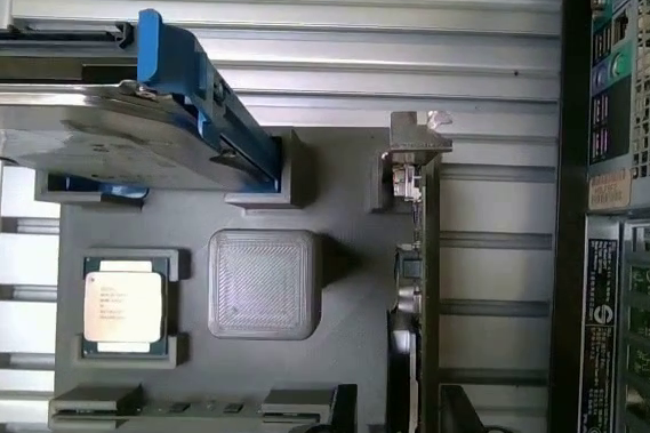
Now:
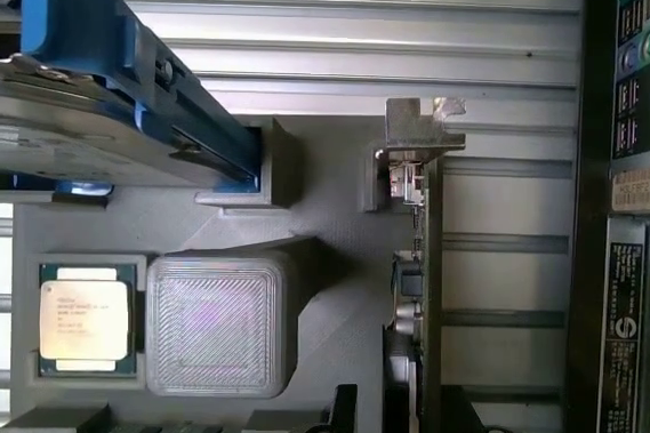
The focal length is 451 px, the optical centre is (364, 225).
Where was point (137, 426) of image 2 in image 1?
[167, 403]
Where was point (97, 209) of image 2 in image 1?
[134, 210]
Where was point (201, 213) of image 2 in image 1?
[226, 213]
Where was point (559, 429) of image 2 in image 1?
[545, 407]
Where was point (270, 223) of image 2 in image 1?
[288, 222]
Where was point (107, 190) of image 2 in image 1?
[143, 193]
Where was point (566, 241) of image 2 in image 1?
[550, 238]
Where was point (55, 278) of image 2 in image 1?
[98, 269]
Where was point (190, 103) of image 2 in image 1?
[233, 116]
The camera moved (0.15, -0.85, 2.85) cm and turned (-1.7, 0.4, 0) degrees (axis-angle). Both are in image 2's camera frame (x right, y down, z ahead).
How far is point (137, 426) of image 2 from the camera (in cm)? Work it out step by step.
Match in image 1: (167, 403)
Lens distortion: small
With the camera's turn undone = (167, 403) rotated by (1.7, -0.4, 0) degrees = (165, 388)
Parallax in y = 388 - 426 = -38 px
Pixels from centre = 388 - 225 = 163 px
Depth = (focal length · move down - pixels from centre · move ahead) / parallax = (451 · (-0.85) - 163 · 2.85) / (-38) = (-383.35 - 464.55) / (-38) = -847.9 / (-38) = 22.3 cm
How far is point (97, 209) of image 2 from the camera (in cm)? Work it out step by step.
Match in image 1: (134, 210)
Lens distortion: small
With the camera's turn undone = (134, 210) rotated by (1.7, -0.4, 0) degrees = (130, 197)
Parallax in x = 130 - 97 = 33 px
Pixels from centre = 130 - 364 = -234 px
Depth = (focal length · move right - pixels from centre · move ahead) / parallax = (451 · 0.15 - (-234) · 2.85) / 33 = (67.65 - (-666.9)) / 33 = 734.55 / 33 = 22.3 cm
